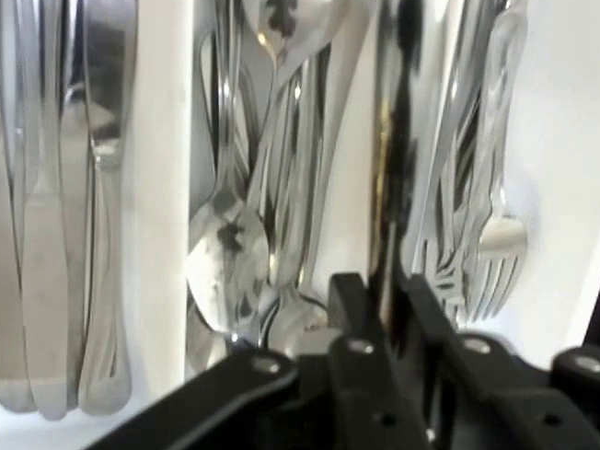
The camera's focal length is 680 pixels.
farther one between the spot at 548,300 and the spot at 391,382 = the spot at 548,300
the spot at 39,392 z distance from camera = 26.9cm
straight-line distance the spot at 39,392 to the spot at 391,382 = 20.3cm
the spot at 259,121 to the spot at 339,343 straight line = 14.3cm
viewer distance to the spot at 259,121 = 25.6cm
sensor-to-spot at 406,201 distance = 15.9cm
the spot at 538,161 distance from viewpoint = 29.4cm
